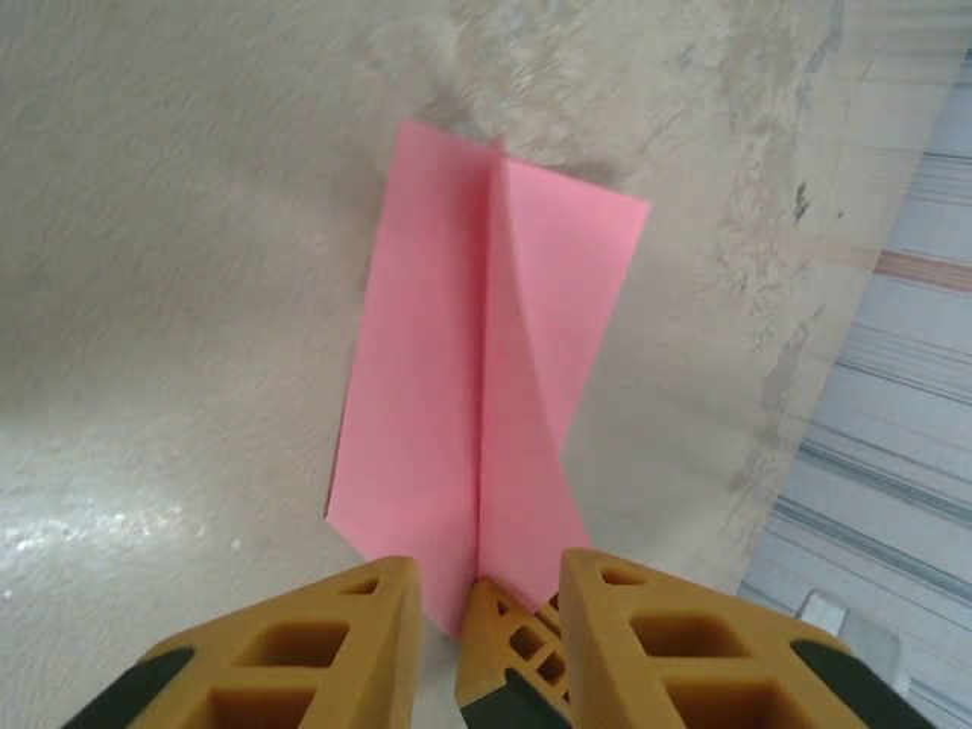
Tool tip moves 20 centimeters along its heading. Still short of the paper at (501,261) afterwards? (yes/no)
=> no
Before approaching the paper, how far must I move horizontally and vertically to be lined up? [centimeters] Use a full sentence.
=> Relative to where the gripper currently aims, the paper lies 0.5 centimeters right and 2.3 centimeters up.
